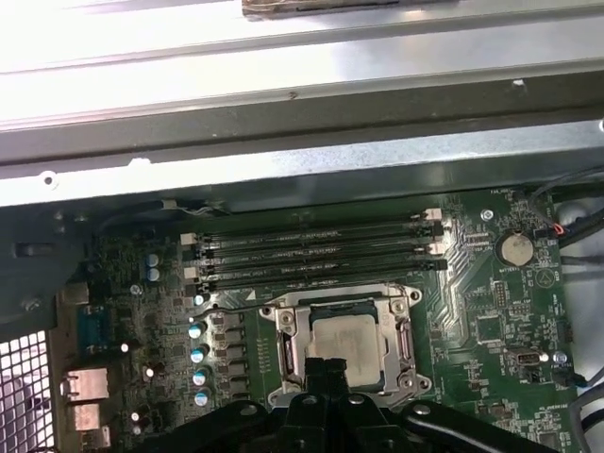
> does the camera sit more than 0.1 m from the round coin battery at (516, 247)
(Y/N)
Y
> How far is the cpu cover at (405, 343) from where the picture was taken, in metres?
0.229 m
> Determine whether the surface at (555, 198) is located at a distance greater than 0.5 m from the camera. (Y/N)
N
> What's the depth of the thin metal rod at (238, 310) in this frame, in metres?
0.234 m
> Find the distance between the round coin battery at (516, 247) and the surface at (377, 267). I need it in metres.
0.087 m
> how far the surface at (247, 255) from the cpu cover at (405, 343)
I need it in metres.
0.112 m
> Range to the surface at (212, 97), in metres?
0.270 m
